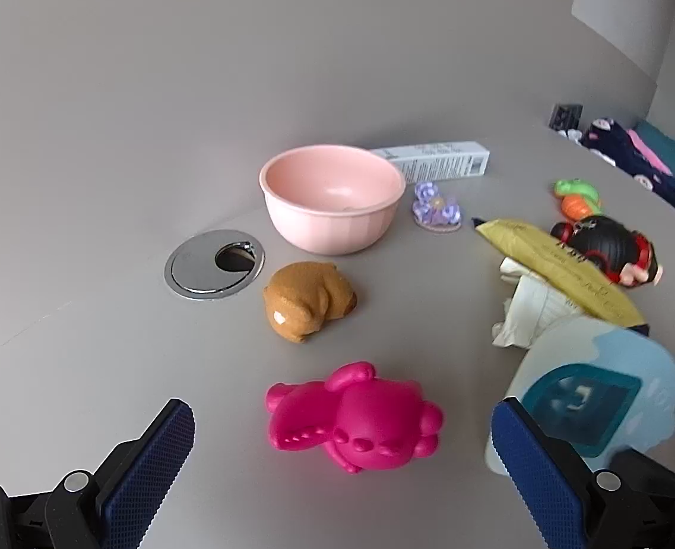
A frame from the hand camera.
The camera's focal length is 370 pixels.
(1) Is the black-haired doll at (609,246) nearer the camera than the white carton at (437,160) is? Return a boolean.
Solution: True
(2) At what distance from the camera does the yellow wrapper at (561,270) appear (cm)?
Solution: 20.1 centimetres
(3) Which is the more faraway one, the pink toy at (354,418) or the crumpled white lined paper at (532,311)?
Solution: The crumpled white lined paper
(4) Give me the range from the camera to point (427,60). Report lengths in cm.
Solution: 29.9 centimetres
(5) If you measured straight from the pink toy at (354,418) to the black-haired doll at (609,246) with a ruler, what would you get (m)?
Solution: 0.219 metres
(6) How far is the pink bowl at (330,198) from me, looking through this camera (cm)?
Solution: 26.7 centimetres
